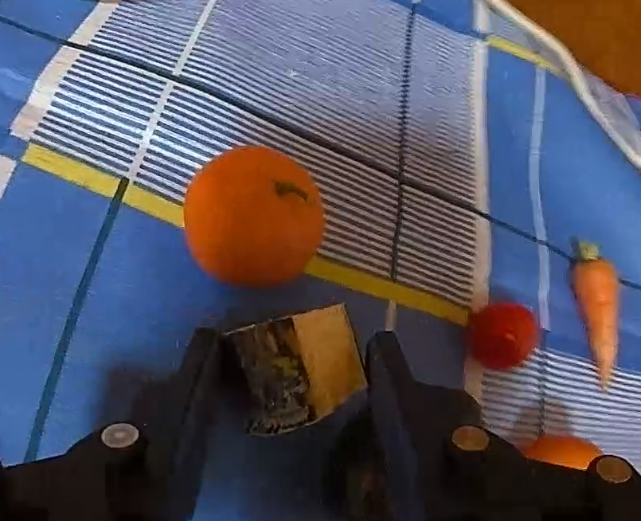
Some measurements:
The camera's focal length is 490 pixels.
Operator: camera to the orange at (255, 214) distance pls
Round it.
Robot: 12 cm
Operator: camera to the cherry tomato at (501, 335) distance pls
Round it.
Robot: 16 cm
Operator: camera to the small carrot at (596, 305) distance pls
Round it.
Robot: 20 cm
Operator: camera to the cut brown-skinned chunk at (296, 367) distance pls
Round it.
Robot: 11 cm
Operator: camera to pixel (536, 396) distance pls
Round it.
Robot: 18 cm
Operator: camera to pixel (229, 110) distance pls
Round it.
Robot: 16 cm
